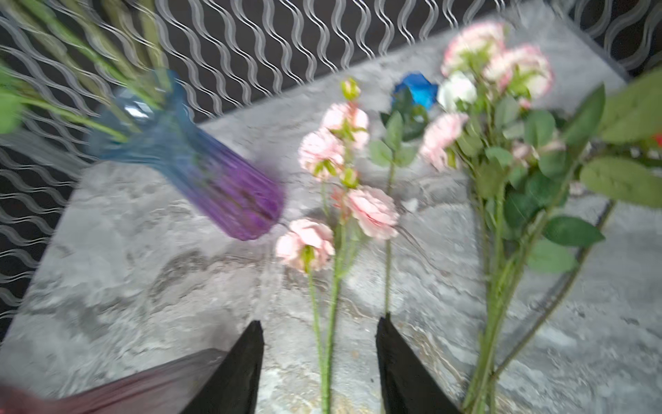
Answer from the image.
Q1. If a spotlight sweeping sideways lit the pale pink bloom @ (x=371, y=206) first and then the blue-to-purple vase, which way was it moving, left or right?
A1. Left.

Q2. From the middle of the image, which direction, left or right, should a sideways sweep go so that it meets the blue-to-purple vase on its way to the border?
A2. Left.

Q3. Measuring the gap starting at the pale pink bloom and ending at the gripper, which direction would the ruler point, from the camera's view, right or left?
A3. Left.

